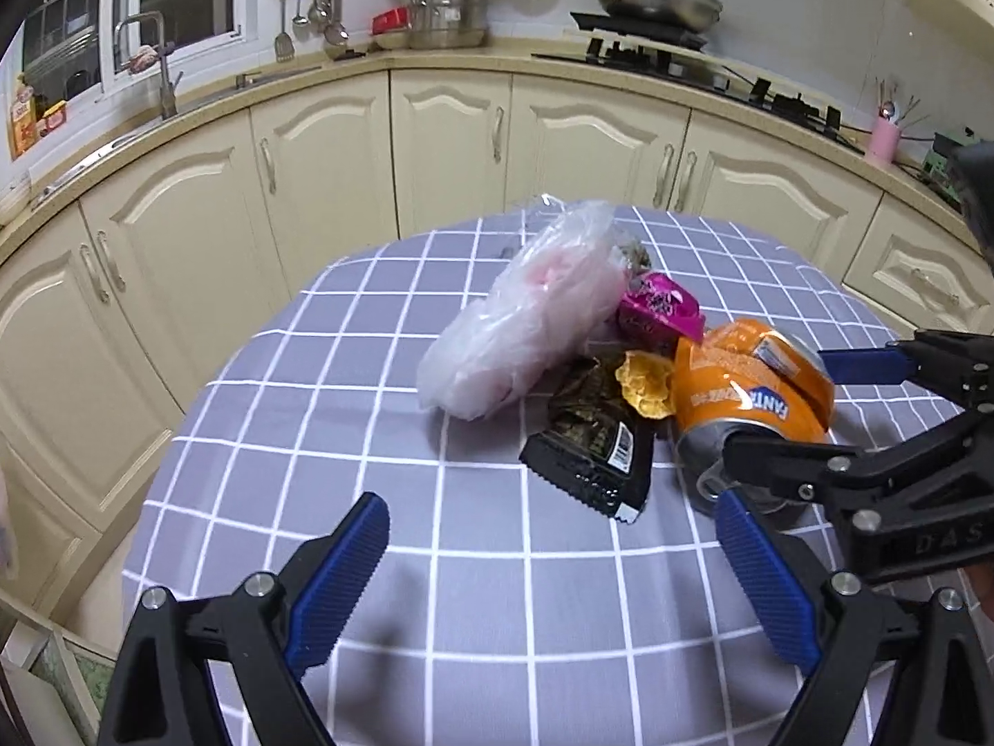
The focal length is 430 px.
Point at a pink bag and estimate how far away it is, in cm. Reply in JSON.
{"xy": [540, 310], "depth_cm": 15.3}
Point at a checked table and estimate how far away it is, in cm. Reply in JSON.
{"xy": [478, 607], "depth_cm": 12.9}
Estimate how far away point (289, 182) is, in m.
0.81
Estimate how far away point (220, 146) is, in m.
0.59
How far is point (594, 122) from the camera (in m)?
0.77
